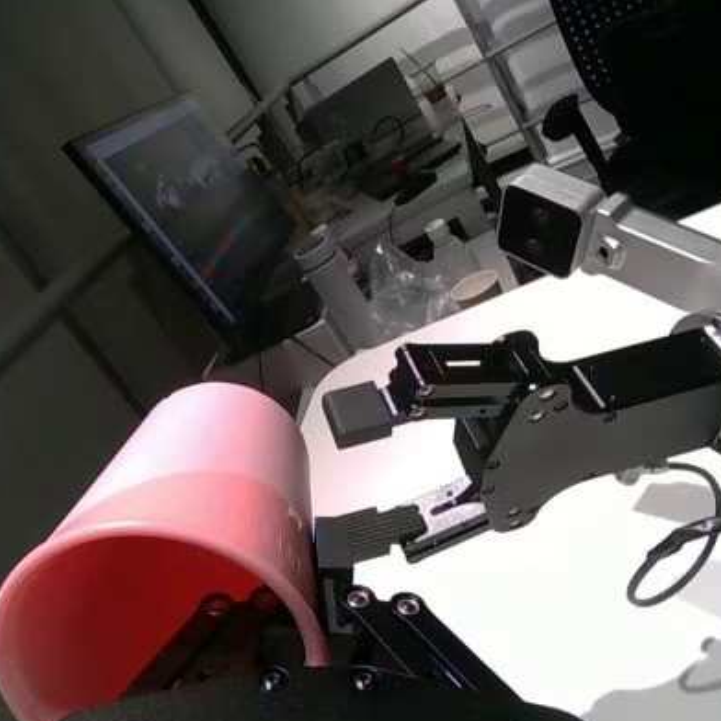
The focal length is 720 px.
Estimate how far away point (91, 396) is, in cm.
135.3
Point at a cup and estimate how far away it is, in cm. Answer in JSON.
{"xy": [197, 512], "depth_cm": 12.5}
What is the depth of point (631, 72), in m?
1.85
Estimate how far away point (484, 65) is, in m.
2.85
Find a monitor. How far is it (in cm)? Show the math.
Location: (166, 170)
Edges: (126, 120), (263, 284)
Size in the image = √((263 - 126)² + (284 - 120)²) = 214 px
Physical size ≈ 35.0 cm
Depth = focal length · physical size / size in the image = 720 · 35.0 / 214 = 117.8 cm
